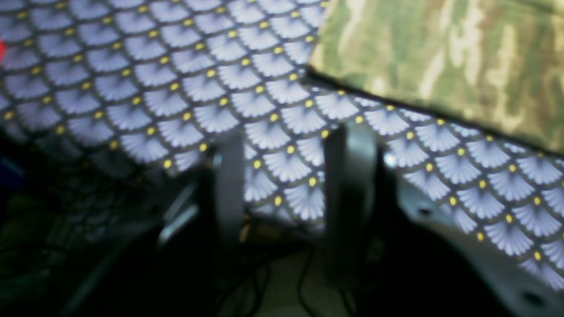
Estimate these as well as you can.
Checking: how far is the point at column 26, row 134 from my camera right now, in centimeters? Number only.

26.1

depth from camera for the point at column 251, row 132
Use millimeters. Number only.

268

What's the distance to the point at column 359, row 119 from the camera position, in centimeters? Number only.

27.8

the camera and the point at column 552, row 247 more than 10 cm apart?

Yes.

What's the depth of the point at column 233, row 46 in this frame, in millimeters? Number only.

300

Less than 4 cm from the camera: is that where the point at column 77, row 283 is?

No.

